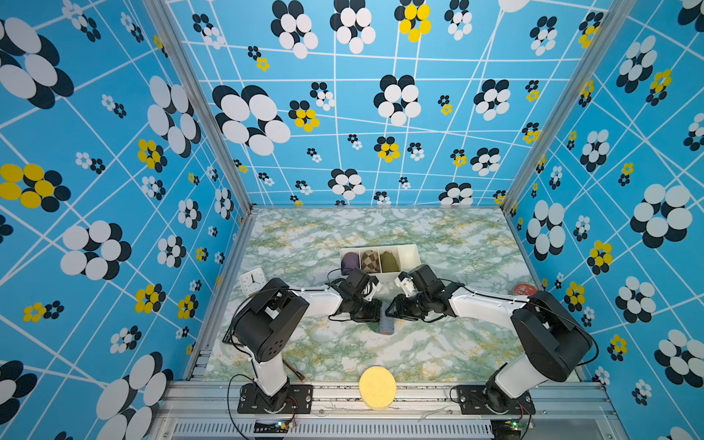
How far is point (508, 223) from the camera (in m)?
1.217
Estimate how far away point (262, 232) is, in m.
1.139
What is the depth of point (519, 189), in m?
1.152
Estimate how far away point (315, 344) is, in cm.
84.8
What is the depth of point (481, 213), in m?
1.199
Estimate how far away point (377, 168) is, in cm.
111.4
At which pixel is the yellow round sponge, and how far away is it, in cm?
(378, 385), 74.6 cm
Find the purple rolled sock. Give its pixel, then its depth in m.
(351, 261), 0.982 m
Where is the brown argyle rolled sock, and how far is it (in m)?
(370, 259), 0.982 m
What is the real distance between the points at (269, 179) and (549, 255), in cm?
113.7
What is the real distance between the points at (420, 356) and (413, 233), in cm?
48.6
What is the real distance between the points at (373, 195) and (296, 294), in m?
0.778
